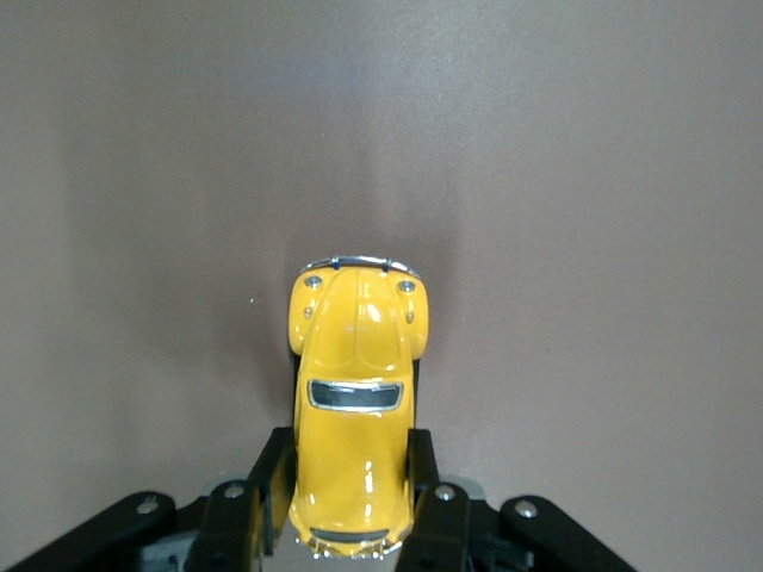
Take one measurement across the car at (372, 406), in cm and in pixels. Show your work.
True size ≈ 3.8 cm
Edges: (295, 406), (415, 406)
Size in the image = 415 − 295 = 120 px
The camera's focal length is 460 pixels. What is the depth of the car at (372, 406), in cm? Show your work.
Depth = focal length × true size ÷ size in the image = 460 × 3.8 ÷ 120 = 14.6 cm
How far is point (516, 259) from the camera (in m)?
0.172
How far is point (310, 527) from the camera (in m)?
0.143
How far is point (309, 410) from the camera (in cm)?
14.1
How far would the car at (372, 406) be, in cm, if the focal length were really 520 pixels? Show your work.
Depth = focal length × true size ÷ size in the image = 520 × 3.8 ÷ 120 = 16.5 cm
